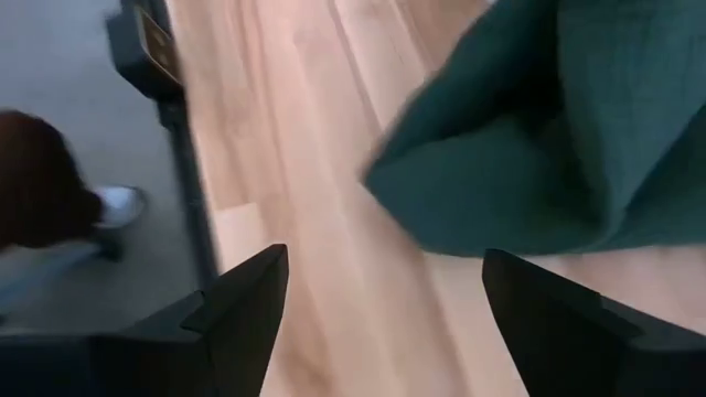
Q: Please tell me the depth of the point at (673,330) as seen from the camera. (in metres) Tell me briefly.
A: I'd estimate 0.061 m.
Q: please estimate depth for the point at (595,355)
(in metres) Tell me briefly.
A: About 0.064 m from the camera.
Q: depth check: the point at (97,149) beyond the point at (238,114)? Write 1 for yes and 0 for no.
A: 1
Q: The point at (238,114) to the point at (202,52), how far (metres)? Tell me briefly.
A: About 0.068 m apart.
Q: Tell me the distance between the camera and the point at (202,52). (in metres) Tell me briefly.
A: That's 0.297 m.
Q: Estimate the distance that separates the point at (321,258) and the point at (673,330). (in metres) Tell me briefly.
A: I'd say 0.208 m.
